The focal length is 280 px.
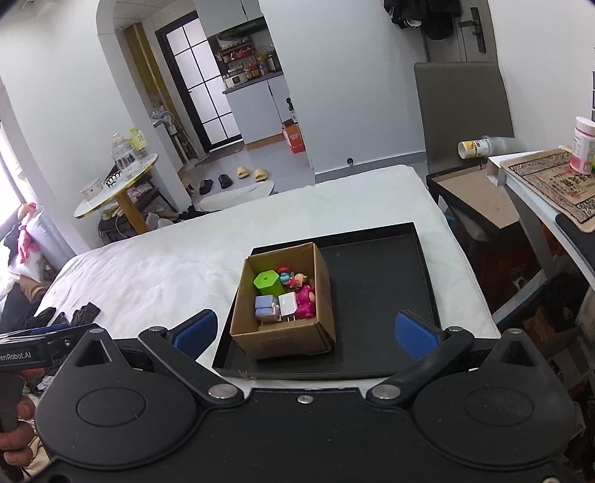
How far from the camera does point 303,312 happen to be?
0.500 meters

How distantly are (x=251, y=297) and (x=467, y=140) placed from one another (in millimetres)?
867

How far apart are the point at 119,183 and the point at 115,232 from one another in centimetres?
67.9

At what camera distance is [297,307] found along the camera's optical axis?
51.8cm

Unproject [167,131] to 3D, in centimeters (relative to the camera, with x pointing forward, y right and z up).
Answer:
(282.1, -165.4, 136.9)

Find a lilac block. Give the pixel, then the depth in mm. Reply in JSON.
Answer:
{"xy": [264, 303], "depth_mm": 512}

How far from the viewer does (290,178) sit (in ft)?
6.761

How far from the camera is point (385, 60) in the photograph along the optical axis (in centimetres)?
134.0

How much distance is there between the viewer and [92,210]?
3.082 feet

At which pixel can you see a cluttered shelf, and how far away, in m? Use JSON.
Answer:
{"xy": [238, 53], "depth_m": 2.504}

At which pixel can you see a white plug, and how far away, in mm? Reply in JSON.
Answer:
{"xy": [288, 304], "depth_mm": 521}

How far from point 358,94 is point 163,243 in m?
1.374

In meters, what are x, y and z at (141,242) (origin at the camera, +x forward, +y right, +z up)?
(1.018, -0.684, 0.013)

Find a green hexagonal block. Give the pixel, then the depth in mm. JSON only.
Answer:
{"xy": [266, 280], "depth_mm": 550}

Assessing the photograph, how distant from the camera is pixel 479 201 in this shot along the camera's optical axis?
649 mm

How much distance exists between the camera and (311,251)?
0.543m

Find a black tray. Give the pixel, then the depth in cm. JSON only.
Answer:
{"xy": [375, 289], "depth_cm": 52.6}

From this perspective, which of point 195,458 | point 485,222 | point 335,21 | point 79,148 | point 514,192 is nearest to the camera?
point 195,458

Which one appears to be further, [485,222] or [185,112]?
[185,112]

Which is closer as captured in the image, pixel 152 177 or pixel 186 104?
pixel 152 177

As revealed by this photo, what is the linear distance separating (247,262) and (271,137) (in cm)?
255.6

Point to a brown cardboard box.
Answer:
(323, 282)

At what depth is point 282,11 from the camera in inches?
47.03
